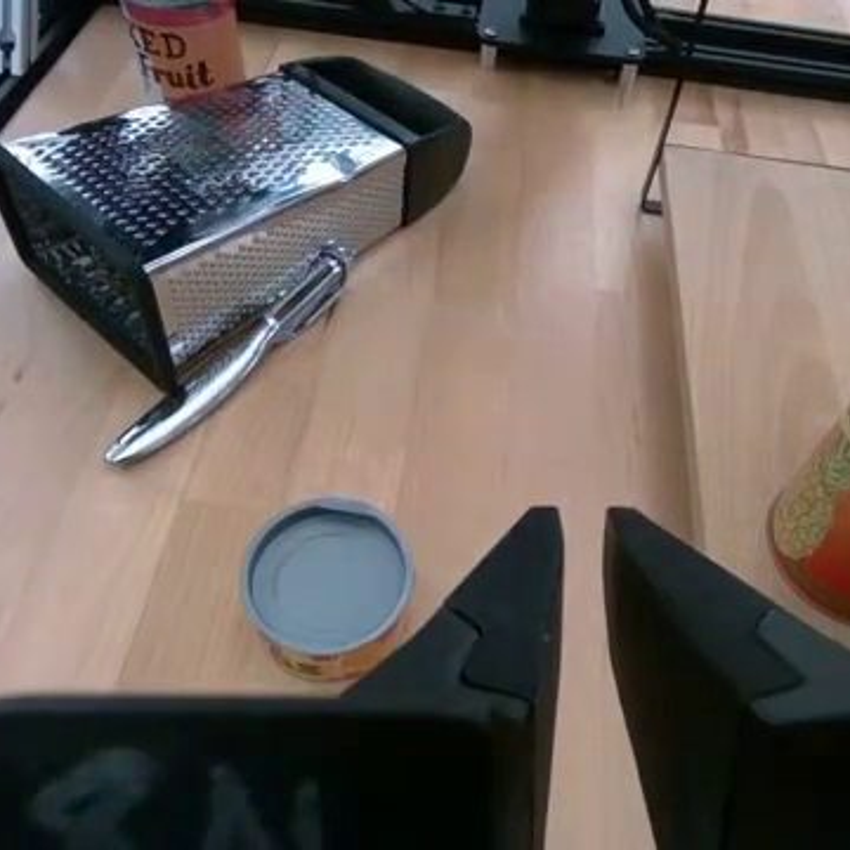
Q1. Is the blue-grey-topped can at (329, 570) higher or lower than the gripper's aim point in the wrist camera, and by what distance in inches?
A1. 4.0 down

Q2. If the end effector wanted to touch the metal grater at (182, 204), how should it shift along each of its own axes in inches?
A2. 6.3 to the left; 1.1 up; 10.6 forward

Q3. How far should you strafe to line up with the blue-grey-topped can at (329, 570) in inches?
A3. 3.1 to the left

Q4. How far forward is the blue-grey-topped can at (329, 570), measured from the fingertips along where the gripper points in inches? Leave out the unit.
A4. 6.5

